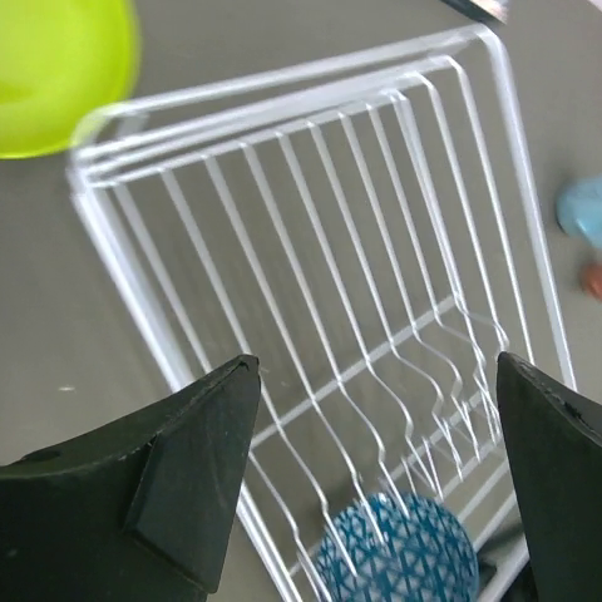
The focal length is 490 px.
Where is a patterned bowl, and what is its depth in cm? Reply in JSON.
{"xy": [425, 561], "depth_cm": 37.5}
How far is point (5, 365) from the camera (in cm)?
26.3
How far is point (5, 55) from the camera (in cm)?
25.4
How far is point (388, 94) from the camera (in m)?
0.44
